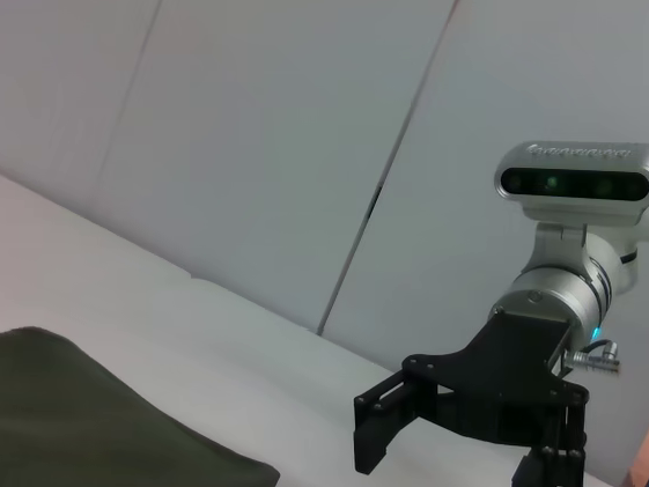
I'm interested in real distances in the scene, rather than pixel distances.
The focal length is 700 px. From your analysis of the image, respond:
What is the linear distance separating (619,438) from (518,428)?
51.4 cm

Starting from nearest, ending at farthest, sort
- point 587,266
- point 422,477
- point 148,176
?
1. point 587,266
2. point 422,477
3. point 148,176

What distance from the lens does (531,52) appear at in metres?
0.817

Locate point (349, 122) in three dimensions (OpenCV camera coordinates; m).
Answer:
(0.032, -0.153, 0.886)

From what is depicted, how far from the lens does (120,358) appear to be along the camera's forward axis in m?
0.591

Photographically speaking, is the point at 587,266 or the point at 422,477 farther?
the point at 422,477

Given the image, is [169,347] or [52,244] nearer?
[169,347]

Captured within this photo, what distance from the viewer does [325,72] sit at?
0.893 metres

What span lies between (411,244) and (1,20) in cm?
67.9

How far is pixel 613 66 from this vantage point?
79.0 cm

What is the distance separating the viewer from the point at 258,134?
923 millimetres

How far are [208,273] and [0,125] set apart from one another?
0.394 metres

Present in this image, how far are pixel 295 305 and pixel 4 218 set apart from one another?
1.198ft

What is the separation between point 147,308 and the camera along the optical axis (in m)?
0.734

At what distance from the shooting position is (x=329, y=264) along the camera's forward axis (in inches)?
35.47

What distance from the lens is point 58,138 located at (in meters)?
1.015

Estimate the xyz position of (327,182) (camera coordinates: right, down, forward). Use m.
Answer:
(0.004, -0.078, 0.898)

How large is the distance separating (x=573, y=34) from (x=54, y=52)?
696mm

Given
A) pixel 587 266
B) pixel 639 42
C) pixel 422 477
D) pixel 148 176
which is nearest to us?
pixel 587 266

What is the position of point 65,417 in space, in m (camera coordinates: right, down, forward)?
(-0.161, 0.108, 0.442)

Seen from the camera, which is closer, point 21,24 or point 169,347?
point 169,347

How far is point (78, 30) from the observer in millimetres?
998

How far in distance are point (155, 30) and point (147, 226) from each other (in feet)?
0.872
